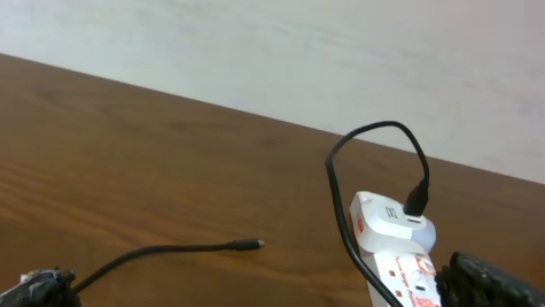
Camera distance of the black plug at (417, 200) (centimeters)? Format: JSON -> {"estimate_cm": 36.0}
Camera distance of the surface at (322, 62) (centimeters)? Format: JSON -> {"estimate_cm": 58.6}
Camera distance of the pale wall at (261, 22) (centimeters)? Format: JSON -> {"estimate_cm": 56.1}
Camera distance of the surface at (9, 98) (centimeters)? Format: JSON -> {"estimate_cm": 47.1}
Camera distance of the surface at (220, 44) (centimeters)? Format: JSON -> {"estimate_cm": 57.8}
Camera distance of the surface at (344, 142) (centimeters)? Format: JSON -> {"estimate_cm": 60.2}
Compute the depth of the surface at (401, 285) in camera coordinates. (in centimeters) Format: JSON -> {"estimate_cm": 31.5}
